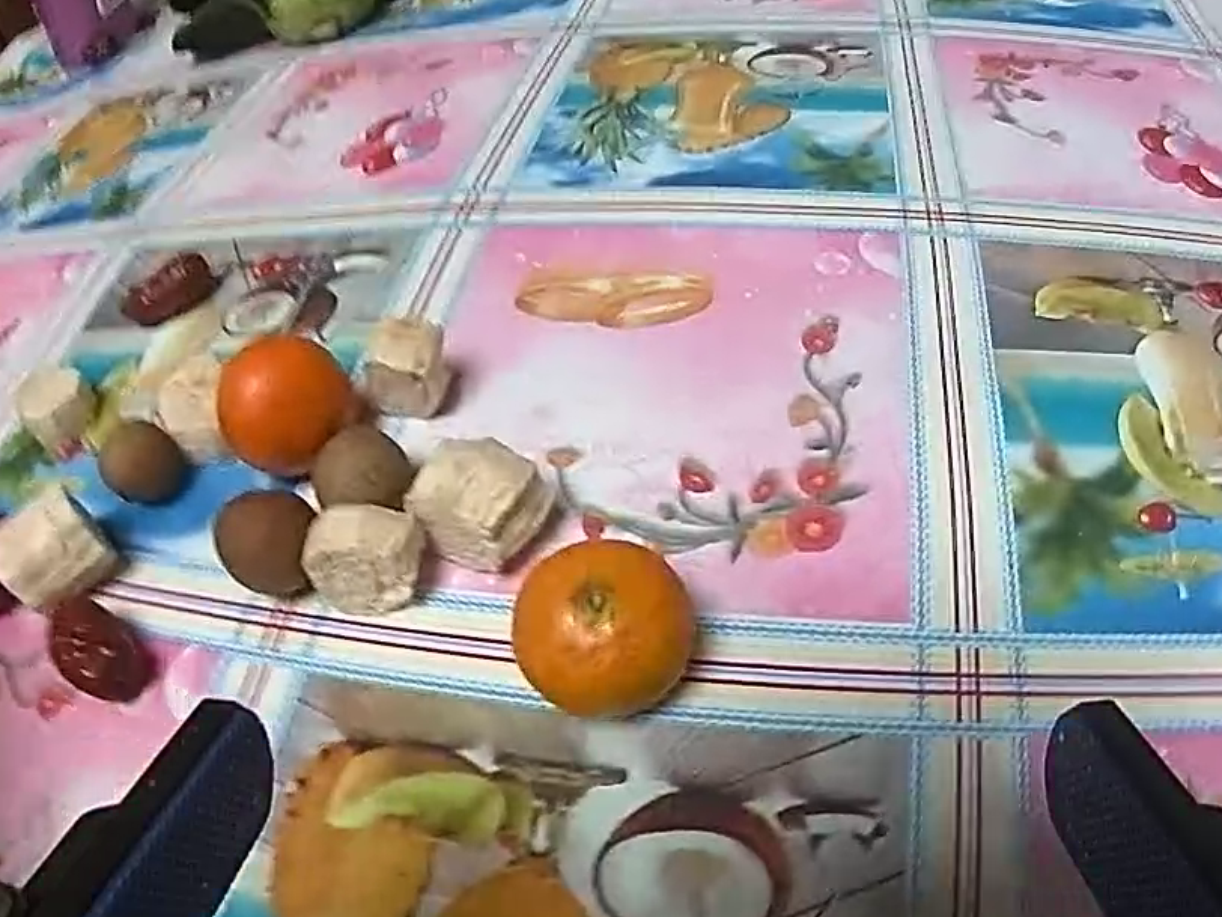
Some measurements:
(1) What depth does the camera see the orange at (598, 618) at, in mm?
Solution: 152 millimetres.
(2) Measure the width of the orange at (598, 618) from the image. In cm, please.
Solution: 3.1 centimetres.
